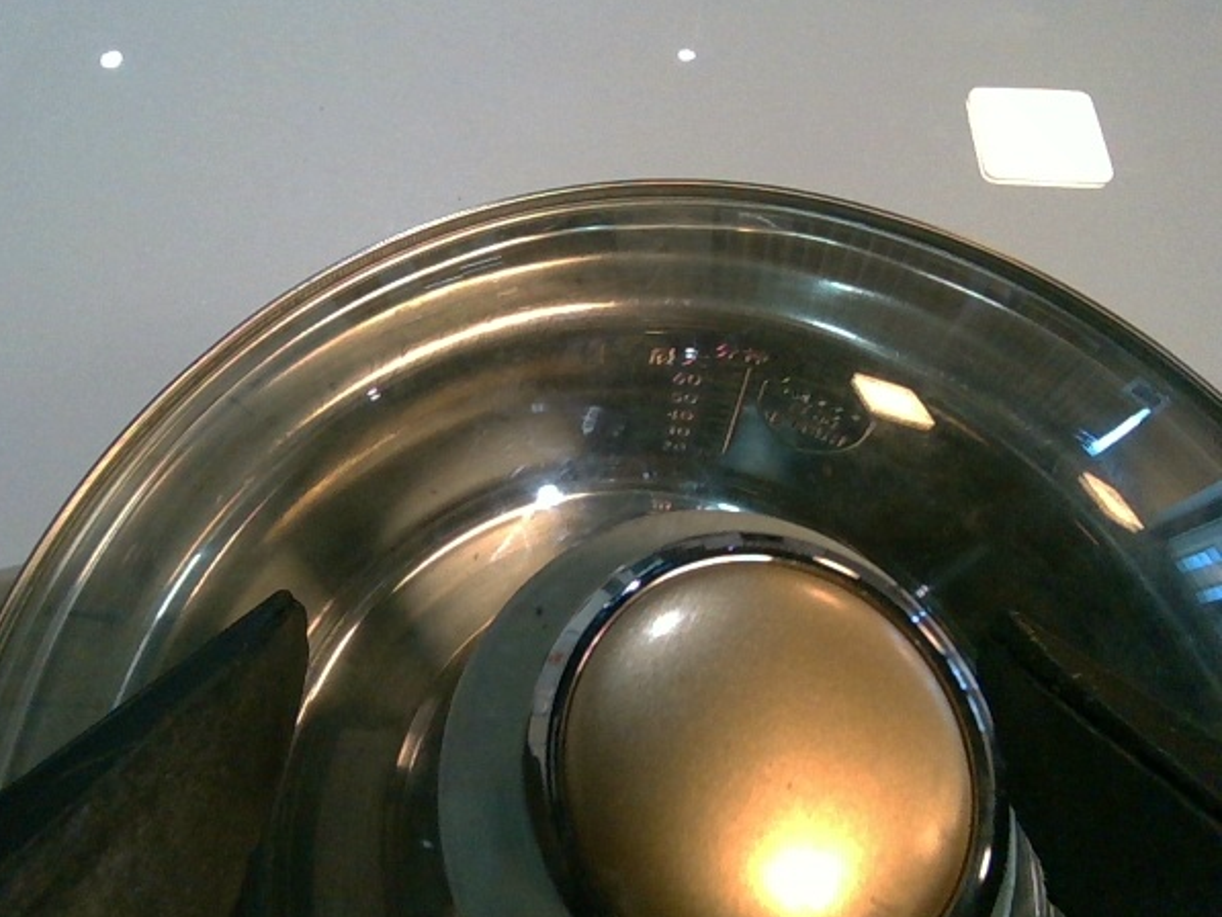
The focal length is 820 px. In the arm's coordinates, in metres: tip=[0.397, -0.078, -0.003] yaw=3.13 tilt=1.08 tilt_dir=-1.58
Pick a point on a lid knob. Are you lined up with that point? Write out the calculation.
Lid knob: pixel (772, 776)
Where the gripper would land, going straight down: (637, 629)
Gap right in the picture ≈ 0.010 m
Gap up in the picture ≈ -0.021 m
Picture right, in the arm's axes = (cos(yaw), sin(yaw)) = (cos(3.13), sin(3.13)) = (-1.000, 0.012)
Picture up, in the arm's axes = (-sin(yaw), cos(yaw)) = (-0.012, -1.000)
Move = gap right × picture right + gap up × picture up = 0.010 × (-1.000, 0.012) + (-0.021) × (-0.012, -1.000) = (-0.010, 0.021) m
New position = tip + move = (0.397, -0.078) + (-0.010, 0.021) = (0.387, -0.057) m
Length of the move = √((-0.010)² + 0.021²) = 0.023 m
Lined up (within 0.02 m)? 0.023 ≥ 0.02, so no
